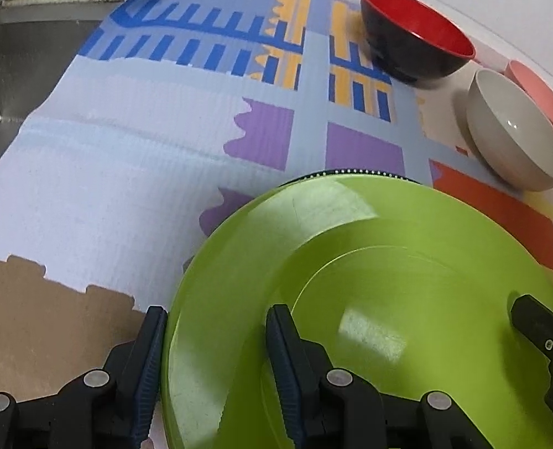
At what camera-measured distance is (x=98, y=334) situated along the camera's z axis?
131 millimetres

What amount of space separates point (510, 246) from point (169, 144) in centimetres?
20.8

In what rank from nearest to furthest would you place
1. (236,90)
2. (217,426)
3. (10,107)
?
1. (217,426)
2. (236,90)
3. (10,107)

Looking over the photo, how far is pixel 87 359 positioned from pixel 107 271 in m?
0.044

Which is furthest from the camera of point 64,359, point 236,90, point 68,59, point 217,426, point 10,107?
point 10,107

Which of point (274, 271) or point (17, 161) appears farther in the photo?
point (17, 161)

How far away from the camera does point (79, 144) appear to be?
0.589 ft

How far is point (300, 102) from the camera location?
0.773 feet

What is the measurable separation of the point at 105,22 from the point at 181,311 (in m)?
0.280

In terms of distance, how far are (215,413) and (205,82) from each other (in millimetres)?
213

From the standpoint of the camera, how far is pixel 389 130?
245 mm

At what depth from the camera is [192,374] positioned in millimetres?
96

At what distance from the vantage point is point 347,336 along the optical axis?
0.138 meters

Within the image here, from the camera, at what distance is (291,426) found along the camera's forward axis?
0.248 ft

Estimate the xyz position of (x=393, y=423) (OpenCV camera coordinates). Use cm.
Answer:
(3.1, 4.8, 7.0)

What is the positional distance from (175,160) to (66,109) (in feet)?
0.319

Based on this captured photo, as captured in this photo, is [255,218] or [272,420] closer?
[272,420]

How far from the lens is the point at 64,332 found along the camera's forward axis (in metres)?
0.127

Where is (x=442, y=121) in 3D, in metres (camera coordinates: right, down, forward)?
(0.154, -0.092, 0.273)

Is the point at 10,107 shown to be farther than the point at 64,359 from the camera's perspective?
Yes

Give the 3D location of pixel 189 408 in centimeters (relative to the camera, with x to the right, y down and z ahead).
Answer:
(-2.4, 5.6, 8.9)

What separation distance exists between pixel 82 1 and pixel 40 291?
1.188 ft

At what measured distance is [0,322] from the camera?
119 millimetres
